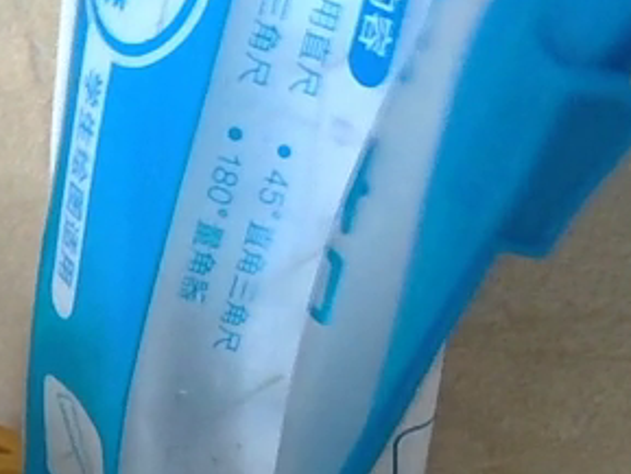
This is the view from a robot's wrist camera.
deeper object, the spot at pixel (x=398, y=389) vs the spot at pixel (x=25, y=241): The spot at pixel (x=25, y=241).
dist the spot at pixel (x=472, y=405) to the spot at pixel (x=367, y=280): 1.7 centimetres.
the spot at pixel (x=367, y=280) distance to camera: 8.1 centimetres.
